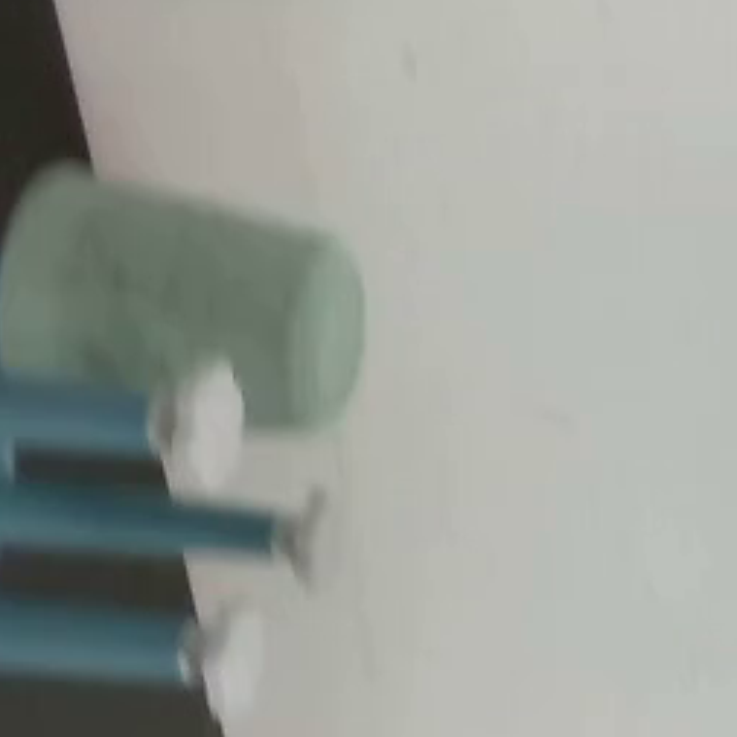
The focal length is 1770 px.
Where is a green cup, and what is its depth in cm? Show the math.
Location: (132, 284)
Endpoints: (4, 258), (362, 341)
Apparent span = √((362 − 4)² + (341 − 258)²) = 367 px
Physical span ≈ 11.0 cm
Distance from the camera = focal length × physical span / apparent span = 1770 × 11.0 / 367 = 53.1 cm
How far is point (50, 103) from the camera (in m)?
0.69
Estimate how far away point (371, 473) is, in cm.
77.7
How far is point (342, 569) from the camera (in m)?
0.82
